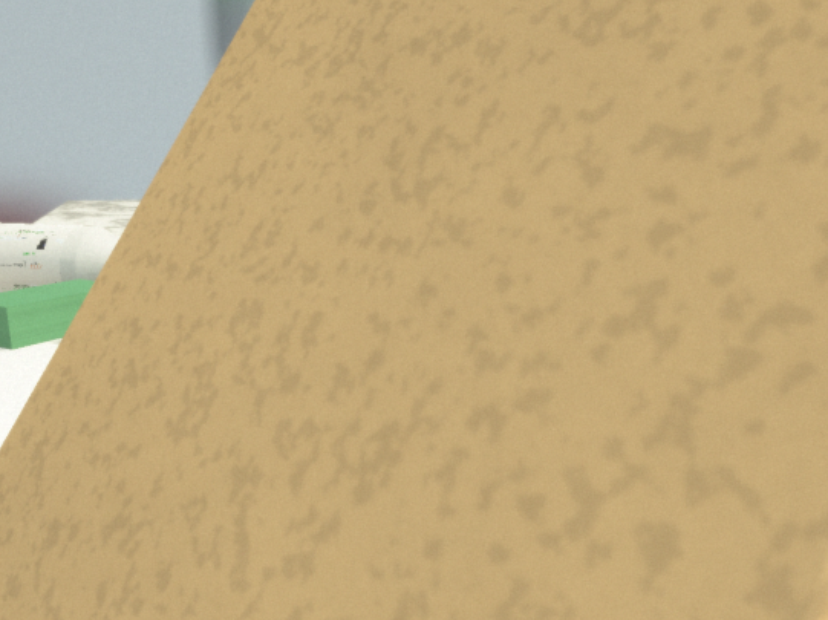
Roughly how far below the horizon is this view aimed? 13°
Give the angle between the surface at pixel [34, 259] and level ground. 75°
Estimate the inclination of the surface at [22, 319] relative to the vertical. 0°
